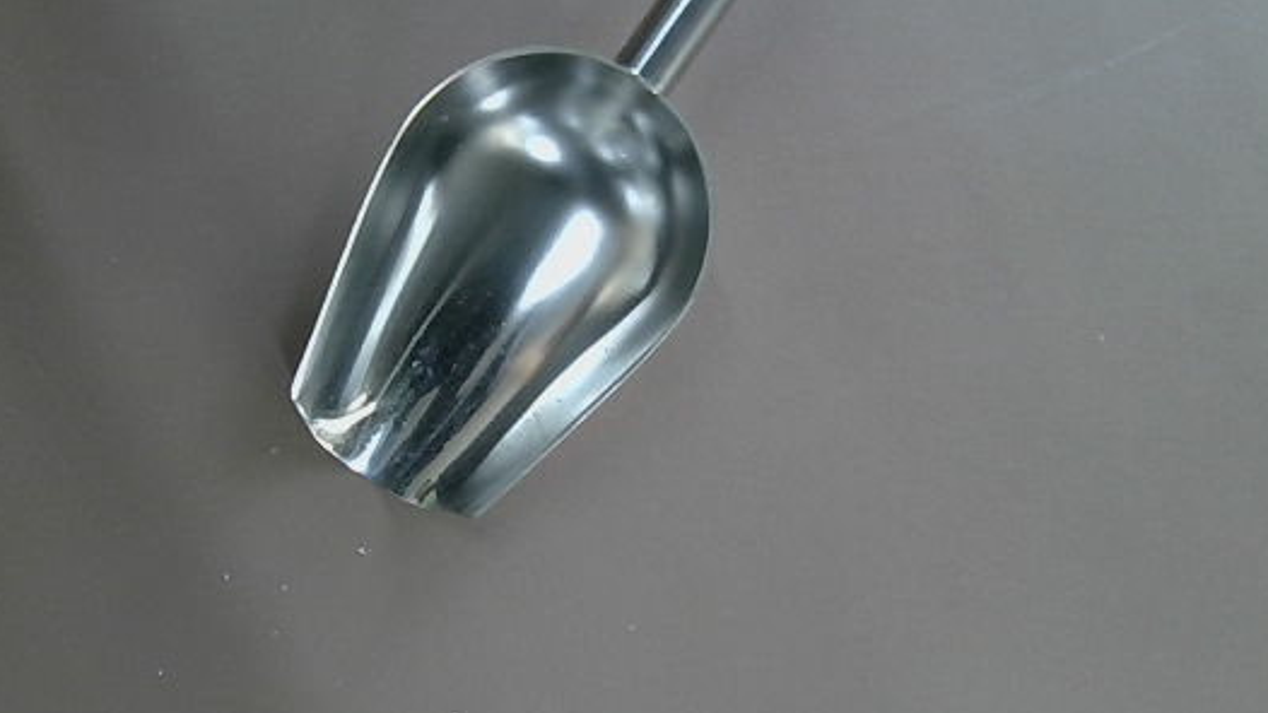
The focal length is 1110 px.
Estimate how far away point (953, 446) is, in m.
0.37
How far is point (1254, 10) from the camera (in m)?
0.37
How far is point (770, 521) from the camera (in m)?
0.37
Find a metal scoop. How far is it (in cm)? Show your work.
Pixel: (529, 244)
Endpoints: (440, 85), (708, 195)
Span in pixels = √((708 - 440)² + (195 - 85)²) = 290 px
Real span ≈ 8.2 cm
Distance from the camera = focal length × real span / span in pixels = 1110 × 8.2 / 290 = 31.4 cm
